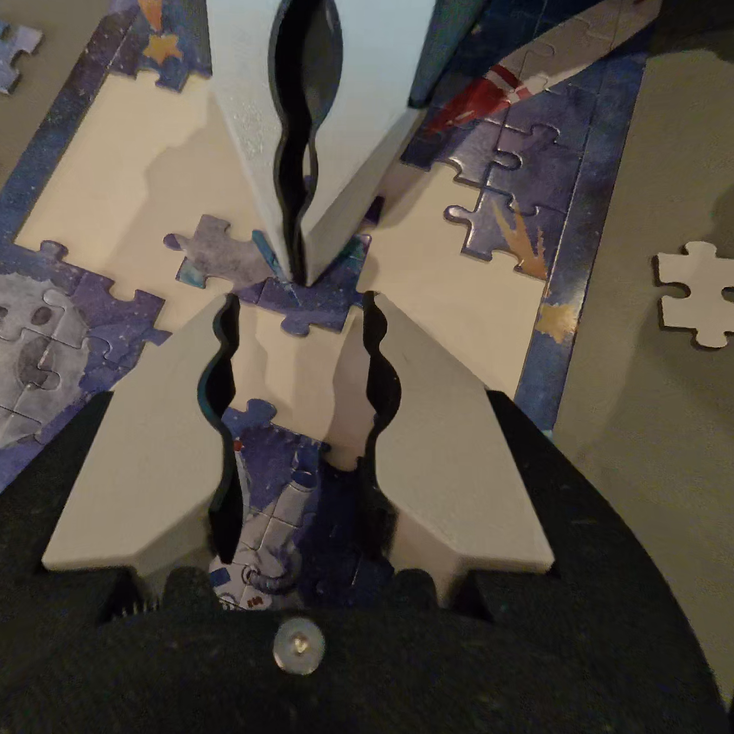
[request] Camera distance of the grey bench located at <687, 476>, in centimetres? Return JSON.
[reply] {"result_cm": 16}
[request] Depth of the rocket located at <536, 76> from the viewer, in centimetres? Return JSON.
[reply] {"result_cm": 18}
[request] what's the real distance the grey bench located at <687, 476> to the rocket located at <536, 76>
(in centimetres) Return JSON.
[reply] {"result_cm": 16}
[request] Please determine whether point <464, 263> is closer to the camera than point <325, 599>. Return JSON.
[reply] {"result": false}
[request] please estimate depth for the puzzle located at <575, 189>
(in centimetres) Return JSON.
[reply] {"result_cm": 17}
